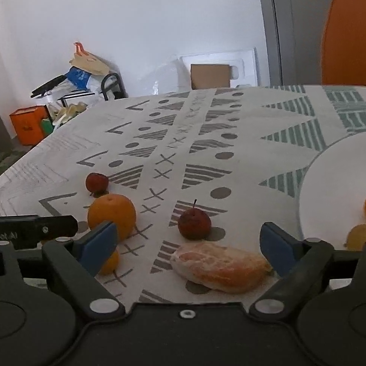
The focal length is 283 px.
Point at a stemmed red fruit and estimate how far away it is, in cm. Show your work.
Location: (193, 223)
Edge pixels: (183, 212), (208, 236)
Size in pixels = sqrt((208 - 183)^2 + (236 - 212)^2) = 35 px
True size: about 2.6 cm
Depth = focal length * true size / size in pixels = 283 * 2.6 / 35 = 21.0 cm
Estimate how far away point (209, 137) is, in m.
0.325
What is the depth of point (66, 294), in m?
0.062
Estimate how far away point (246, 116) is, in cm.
35.9
